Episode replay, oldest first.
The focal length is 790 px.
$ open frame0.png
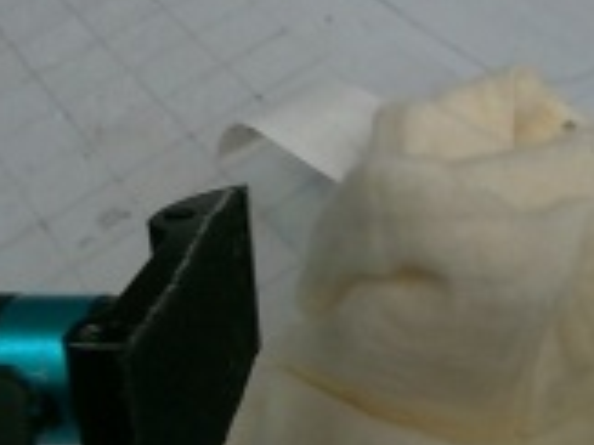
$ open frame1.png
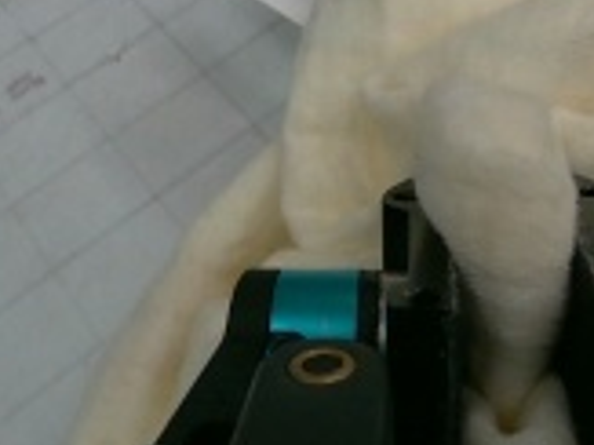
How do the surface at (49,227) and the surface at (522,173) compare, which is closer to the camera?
surface at (522,173)
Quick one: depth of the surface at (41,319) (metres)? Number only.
0.150
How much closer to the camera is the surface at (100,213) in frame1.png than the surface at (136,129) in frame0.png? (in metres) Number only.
0.084
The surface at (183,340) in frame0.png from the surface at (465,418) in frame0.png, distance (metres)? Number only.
0.052
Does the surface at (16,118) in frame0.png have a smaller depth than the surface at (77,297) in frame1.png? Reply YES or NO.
NO
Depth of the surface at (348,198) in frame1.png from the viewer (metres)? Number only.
0.127
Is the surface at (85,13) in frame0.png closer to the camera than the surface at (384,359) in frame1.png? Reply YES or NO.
NO
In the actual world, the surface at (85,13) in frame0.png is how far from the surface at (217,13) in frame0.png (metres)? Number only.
0.047
